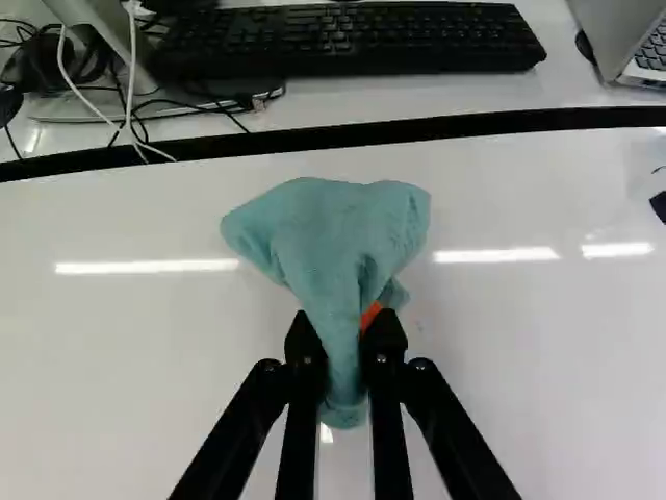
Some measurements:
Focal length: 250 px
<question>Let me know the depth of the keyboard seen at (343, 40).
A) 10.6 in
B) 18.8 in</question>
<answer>A) 10.6 in</answer>
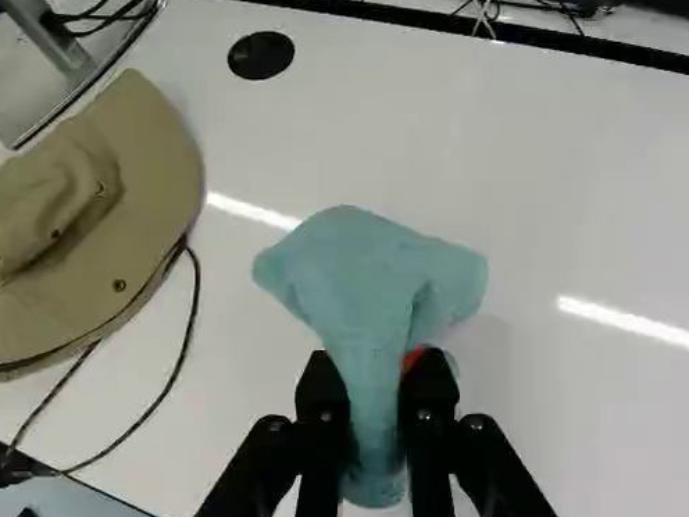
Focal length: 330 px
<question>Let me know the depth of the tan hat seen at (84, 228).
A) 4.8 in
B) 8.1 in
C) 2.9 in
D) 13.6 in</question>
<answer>D) 13.6 in</answer>
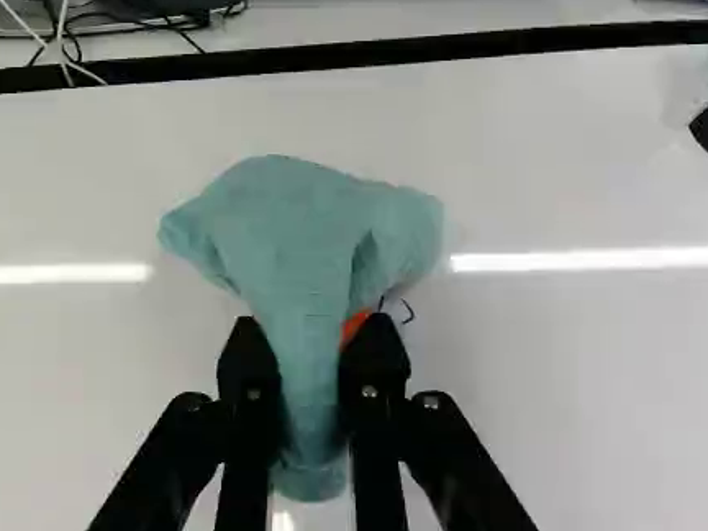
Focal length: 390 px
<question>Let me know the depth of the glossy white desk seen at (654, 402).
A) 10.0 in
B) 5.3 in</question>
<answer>A) 10.0 in</answer>
